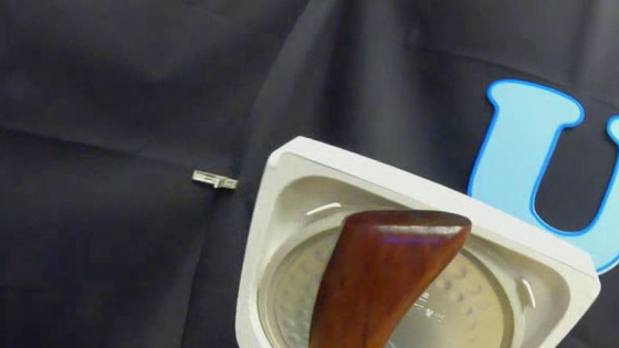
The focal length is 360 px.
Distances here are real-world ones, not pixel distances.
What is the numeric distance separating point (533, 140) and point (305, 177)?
1.475ft

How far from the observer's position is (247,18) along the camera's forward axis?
81.2 centimetres

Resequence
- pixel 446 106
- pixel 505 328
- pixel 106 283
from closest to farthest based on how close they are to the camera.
pixel 505 328 → pixel 446 106 → pixel 106 283

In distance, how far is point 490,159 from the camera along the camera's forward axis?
1.741ft

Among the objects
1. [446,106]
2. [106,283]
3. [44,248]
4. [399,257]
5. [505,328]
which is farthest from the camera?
[106,283]

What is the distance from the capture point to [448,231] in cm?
8.2

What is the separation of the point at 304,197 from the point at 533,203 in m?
0.431

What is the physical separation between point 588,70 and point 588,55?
0.111 feet

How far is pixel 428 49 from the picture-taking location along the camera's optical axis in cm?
61.0

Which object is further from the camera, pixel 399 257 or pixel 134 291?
pixel 134 291

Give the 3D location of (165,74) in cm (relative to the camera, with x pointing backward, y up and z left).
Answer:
(-81.3, 29.4, 36.3)

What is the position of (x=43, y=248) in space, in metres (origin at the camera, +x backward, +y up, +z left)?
(-0.689, -0.172, 0.680)

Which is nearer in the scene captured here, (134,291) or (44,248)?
(44,248)

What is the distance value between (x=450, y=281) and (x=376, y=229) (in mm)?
157

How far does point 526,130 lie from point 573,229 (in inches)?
7.65

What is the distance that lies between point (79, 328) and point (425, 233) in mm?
1062

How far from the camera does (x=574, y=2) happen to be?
0.439 meters

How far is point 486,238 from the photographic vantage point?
183 mm

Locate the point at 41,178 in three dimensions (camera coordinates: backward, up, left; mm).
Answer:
(-684, 22, 659)

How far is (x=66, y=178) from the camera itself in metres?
0.740

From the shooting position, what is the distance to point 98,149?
0.802 m

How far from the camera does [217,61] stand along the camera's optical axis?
0.827 meters

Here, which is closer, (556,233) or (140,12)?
(556,233)
